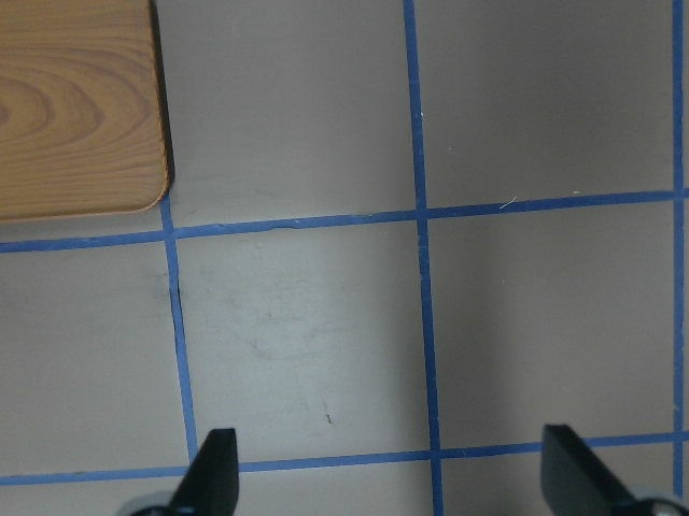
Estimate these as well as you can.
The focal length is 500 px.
Prompt: What is the distance between the camera and the spot at pixel (649, 420)?
Response: around 489 millimeters

Prompt: What is the depth value of the spot at pixel (214, 271)?
Response: around 479 millimeters

Prompt: Give me the direct distance from the spot at pixel (658, 469) to the spot at pixel (214, 271).
Response: around 481 millimeters

Prompt: Range to the spot at pixel (244, 99)?
Response: around 461 millimeters

Prompt: Please verify whether the lens is less than 900 millimeters from the spot at pixel (658, 469). Yes or no?
Response: yes

Prompt: What distance is the spot at pixel (216, 303) from the camera at?
Response: around 482 millimeters

Prompt: How far away from the viewer does the spot at pixel (115, 291) sit?
Response: around 482 millimeters

